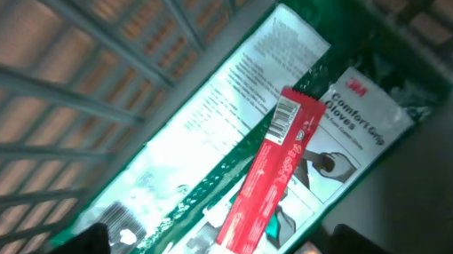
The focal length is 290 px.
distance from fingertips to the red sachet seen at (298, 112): 13.7 centimeters.
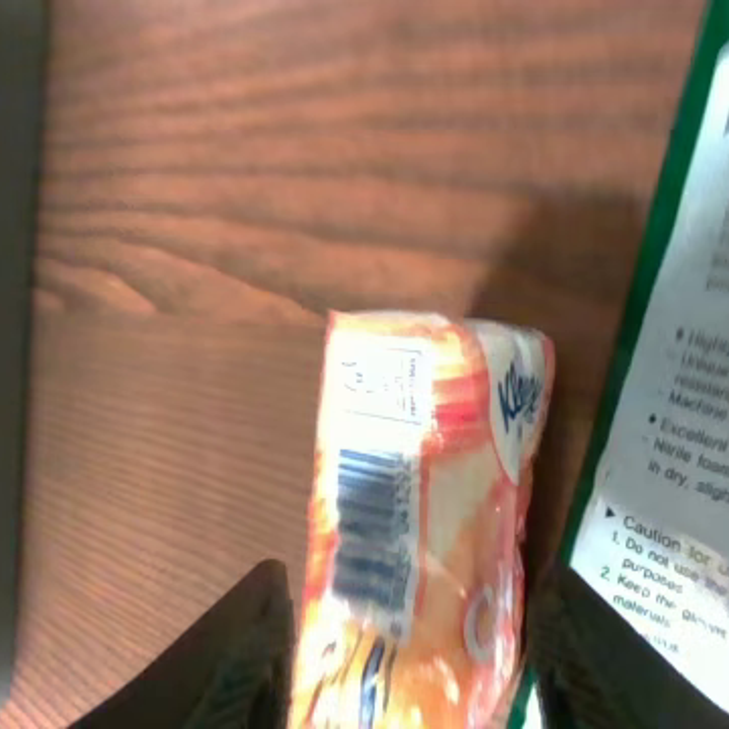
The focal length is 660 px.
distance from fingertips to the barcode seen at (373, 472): 1.9 centimeters.
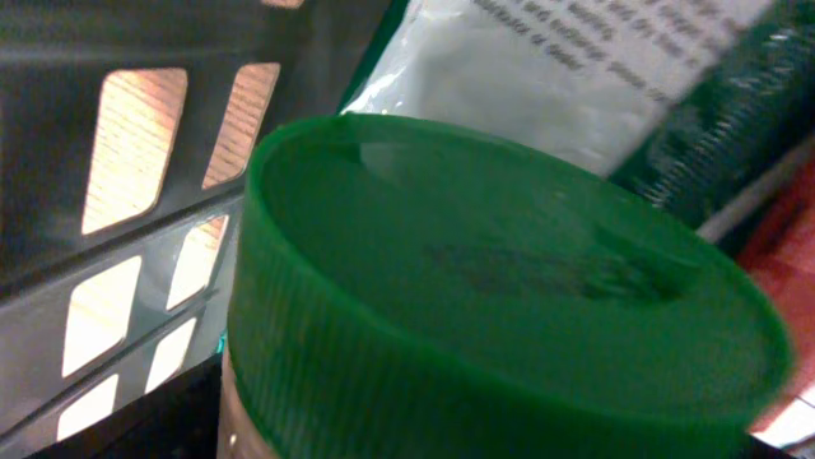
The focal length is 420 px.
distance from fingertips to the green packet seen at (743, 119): 8.3 centimeters.
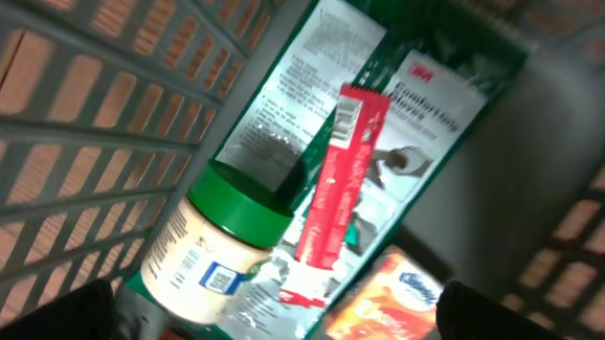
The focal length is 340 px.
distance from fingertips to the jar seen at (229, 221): 9.5 centimeters.
